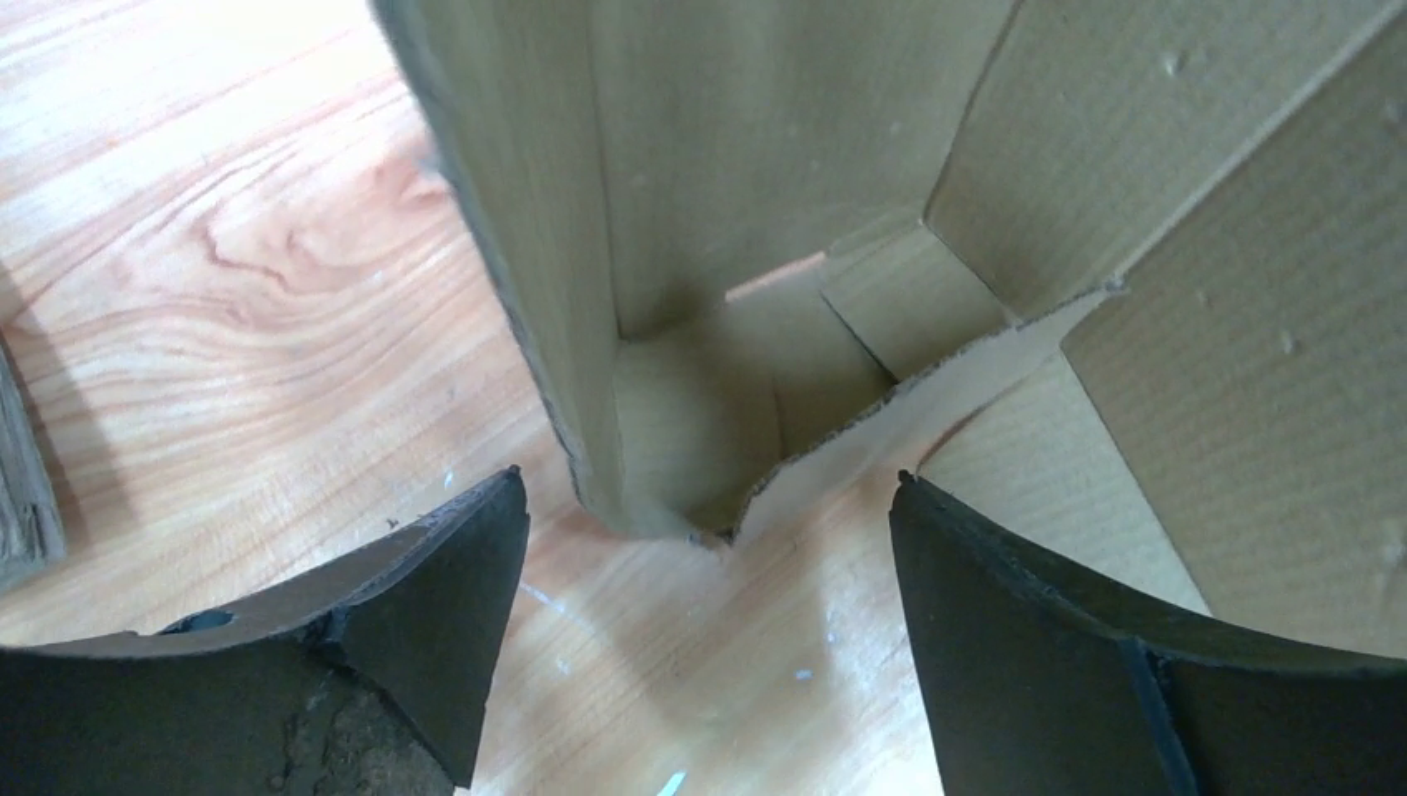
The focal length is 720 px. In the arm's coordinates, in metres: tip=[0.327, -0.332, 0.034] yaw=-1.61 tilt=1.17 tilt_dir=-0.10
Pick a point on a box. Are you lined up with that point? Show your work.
Box: pixel (861, 224)
Spot straight below the gripper: (697, 500)
Gap right in the image ≈ 0.039 m
Gap up in the image ≈ 0.070 m
Image right, in the arm's axes = (cos(yaw), sin(yaw)) = (cos(-1.61), sin(-1.61)) = (-0.039, -0.999)
Image up, in the arm's axes = (-sin(yaw), cos(yaw)) = (0.999, -0.039)
Move = gap right × image right + gap up × image up = 0.039 × (-0.039, -0.999) + 0.070 × (0.999, -0.039) = (0.068, -0.042) m
Goal = tip + move = (0.327, -0.332) + (0.068, -0.042) = (0.395, -0.374) m
Distance to move = √(0.068² + (-0.042)²) = 0.080 m
Lined up (within 0.02 m)? 0.080 ≥ 0.02, so no
